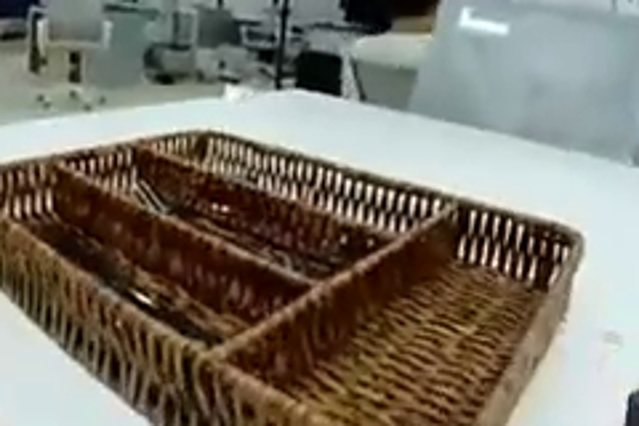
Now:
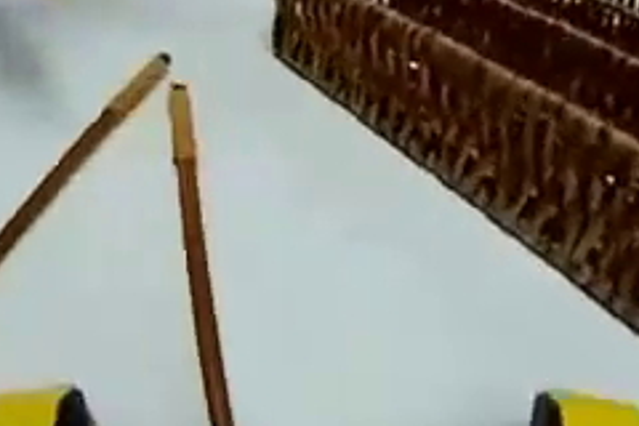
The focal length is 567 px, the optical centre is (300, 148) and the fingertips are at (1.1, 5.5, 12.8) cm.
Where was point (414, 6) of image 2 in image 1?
[70, 205]
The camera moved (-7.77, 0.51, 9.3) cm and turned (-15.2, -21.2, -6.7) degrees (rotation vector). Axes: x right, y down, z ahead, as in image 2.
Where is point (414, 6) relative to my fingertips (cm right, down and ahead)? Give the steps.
In image 1: (70, 205)
Lens distortion: too large to triangulate
Estimated depth ≈ 32.0 cm
Right of the camera ≈ 6.7 cm
Down from the camera ≈ -8.3 cm
From the fingertips = (right, down, depth) − fingertips = (6.7, -8.3, 32.0) − (1.1, 5.5, 12.8) = (5.6, -13.8, 19.2) cm
If I closed now, would that point be between the fingertips? no
